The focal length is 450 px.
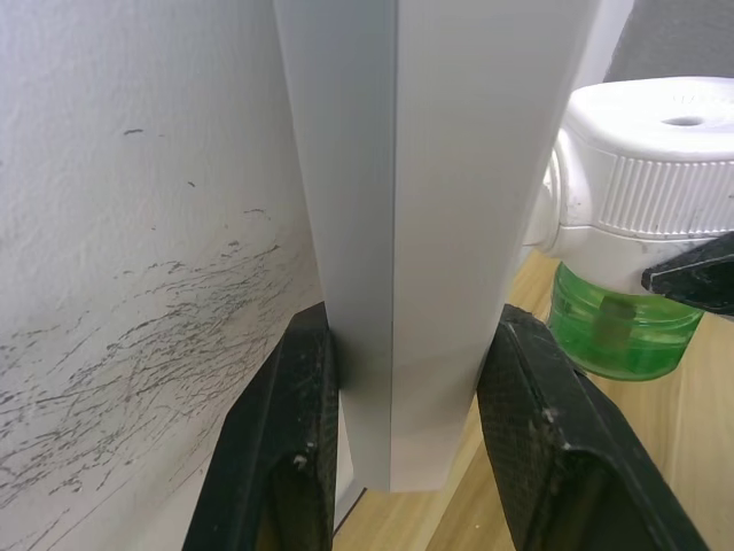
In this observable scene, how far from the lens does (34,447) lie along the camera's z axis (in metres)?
0.09

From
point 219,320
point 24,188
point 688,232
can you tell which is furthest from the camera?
point 219,320

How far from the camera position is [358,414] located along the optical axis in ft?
0.30

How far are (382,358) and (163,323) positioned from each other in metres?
0.05

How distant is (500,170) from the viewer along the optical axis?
0.180 feet

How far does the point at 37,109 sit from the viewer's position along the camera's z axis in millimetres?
65

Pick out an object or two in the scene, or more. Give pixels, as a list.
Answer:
- green liquid bottle [619,335]

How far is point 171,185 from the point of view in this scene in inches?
3.41

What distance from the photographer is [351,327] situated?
0.239 feet

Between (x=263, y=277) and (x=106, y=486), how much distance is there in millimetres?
64

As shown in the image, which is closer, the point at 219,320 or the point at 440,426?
the point at 440,426

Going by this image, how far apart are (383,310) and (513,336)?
22 millimetres

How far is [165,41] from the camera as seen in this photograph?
0.243 ft

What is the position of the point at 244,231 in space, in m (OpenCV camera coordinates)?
(-0.028, -0.009, 0.107)

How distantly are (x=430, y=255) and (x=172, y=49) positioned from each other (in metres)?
0.06

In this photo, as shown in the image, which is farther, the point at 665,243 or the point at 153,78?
the point at 665,243

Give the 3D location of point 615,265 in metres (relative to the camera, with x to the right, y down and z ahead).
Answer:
(0.058, -0.001, 0.103)

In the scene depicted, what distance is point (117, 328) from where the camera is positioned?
93 mm
